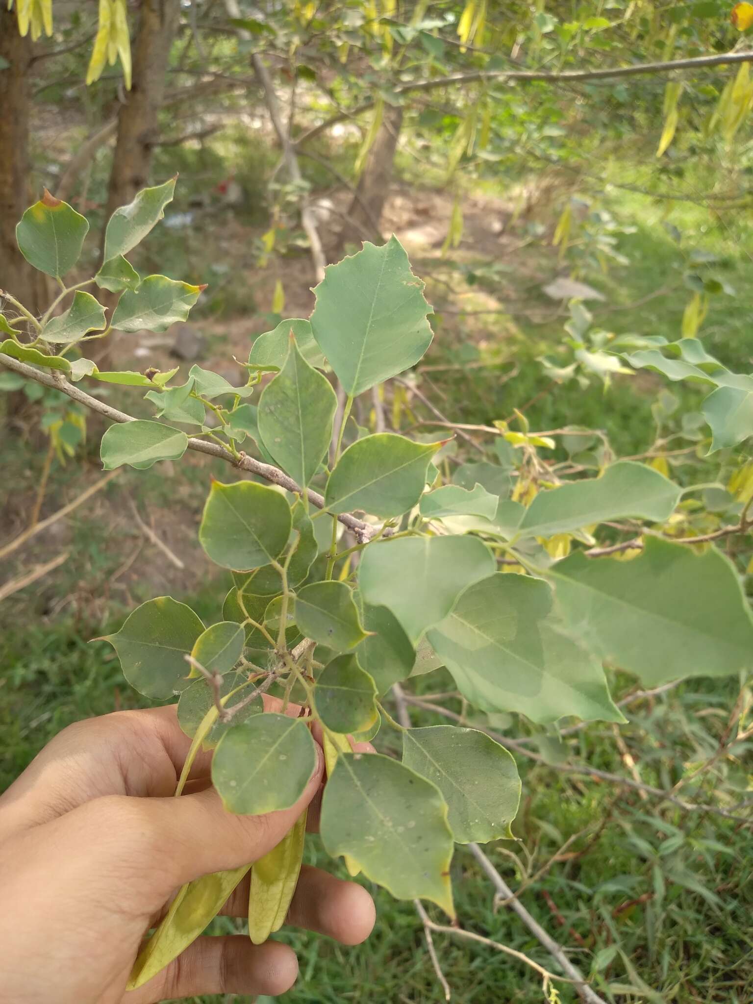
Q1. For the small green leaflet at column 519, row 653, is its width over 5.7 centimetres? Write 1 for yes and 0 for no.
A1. 0

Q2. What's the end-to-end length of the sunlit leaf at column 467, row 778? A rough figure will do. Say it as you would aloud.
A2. Five centimetres

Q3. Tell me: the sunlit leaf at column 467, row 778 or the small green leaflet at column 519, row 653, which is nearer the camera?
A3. The small green leaflet

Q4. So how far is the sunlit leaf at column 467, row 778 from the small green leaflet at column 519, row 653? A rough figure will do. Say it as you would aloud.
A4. Eight centimetres

